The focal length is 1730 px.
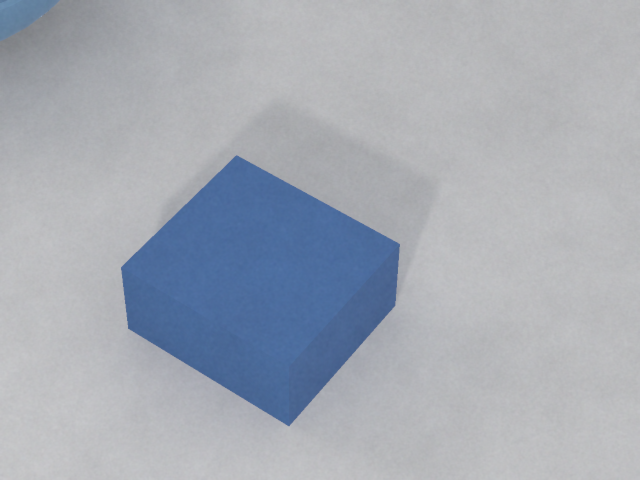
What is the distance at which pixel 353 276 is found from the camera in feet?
1.652

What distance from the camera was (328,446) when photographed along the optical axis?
50.1 cm

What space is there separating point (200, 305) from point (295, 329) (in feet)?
0.094

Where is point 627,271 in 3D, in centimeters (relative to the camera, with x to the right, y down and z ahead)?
(9.7, 1.0, 54.4)

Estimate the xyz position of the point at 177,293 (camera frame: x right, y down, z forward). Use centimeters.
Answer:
(-4.1, 1.5, 49.9)

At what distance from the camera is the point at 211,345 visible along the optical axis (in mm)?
502

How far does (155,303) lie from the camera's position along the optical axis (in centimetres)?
50.6

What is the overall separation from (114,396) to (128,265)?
39mm

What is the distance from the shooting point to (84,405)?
50.9 centimetres

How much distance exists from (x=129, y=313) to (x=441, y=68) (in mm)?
153

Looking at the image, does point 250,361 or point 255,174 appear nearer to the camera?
point 250,361

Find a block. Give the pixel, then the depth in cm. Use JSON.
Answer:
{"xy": [261, 288], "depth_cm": 50.0}

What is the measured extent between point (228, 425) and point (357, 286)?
5.5cm

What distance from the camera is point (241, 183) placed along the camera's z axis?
0.527m

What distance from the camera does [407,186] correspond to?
567 millimetres

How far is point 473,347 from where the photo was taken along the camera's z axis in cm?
52.4

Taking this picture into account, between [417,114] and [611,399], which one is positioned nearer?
[611,399]

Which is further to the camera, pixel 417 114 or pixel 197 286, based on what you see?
pixel 417 114
